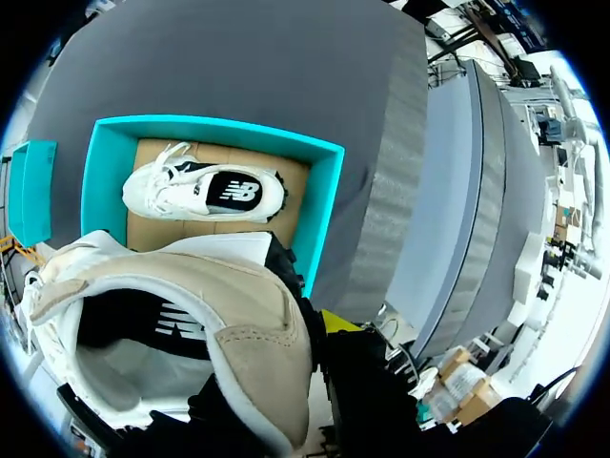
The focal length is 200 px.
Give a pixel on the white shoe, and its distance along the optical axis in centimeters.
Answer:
[205, 191], 21.7 centimeters

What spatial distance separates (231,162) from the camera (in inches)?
12.46

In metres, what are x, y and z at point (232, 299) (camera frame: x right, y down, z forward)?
(-0.028, 0.026, 0.073)

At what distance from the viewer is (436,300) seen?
58.3 cm

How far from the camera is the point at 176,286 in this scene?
0.069 meters

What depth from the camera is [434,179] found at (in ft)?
2.180

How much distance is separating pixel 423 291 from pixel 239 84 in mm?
847

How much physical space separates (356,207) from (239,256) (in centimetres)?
31.7

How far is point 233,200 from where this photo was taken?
0.955ft

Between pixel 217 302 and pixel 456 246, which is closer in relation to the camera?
pixel 217 302

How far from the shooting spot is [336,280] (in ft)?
1.352

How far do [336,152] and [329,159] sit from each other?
3.0 centimetres

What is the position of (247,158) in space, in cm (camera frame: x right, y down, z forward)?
(-9.6, -12.9, 32.0)

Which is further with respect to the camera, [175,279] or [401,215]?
[401,215]

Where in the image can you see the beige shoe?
[192, 325]

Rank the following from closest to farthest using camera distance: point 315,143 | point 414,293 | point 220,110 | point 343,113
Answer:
point 315,143 → point 220,110 → point 343,113 → point 414,293

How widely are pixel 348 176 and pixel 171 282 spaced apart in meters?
0.352

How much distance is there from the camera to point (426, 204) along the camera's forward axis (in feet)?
2.300

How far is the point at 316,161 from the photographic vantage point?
0.999ft
